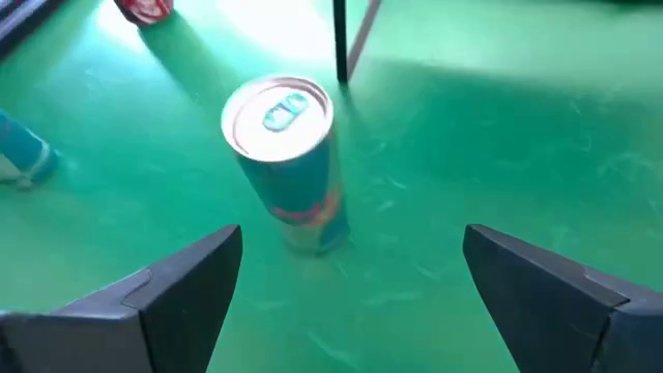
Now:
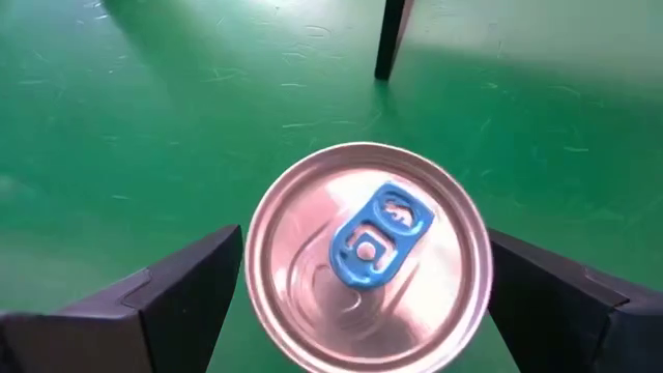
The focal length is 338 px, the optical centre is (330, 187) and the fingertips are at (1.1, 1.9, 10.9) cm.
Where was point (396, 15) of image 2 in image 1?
[342, 26]
